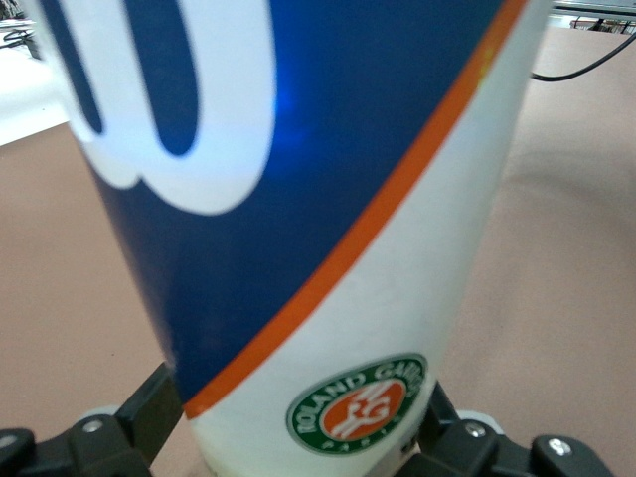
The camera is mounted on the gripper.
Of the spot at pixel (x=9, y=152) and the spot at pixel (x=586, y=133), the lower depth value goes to the spot at pixel (x=9, y=152).
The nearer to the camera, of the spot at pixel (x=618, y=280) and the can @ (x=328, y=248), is the can @ (x=328, y=248).
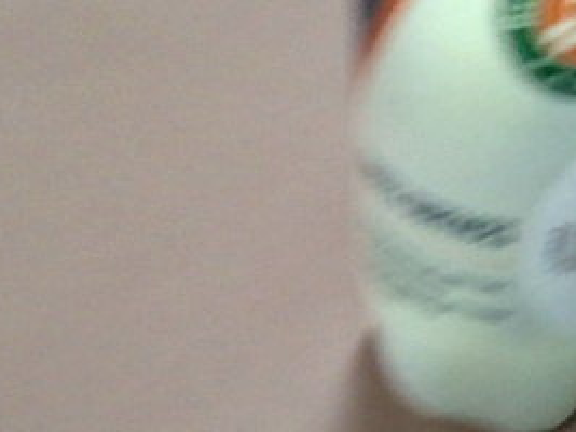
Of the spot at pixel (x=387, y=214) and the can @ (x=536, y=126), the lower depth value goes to the can @ (x=536, y=126).
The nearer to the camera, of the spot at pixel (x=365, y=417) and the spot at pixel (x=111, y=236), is the spot at pixel (x=365, y=417).
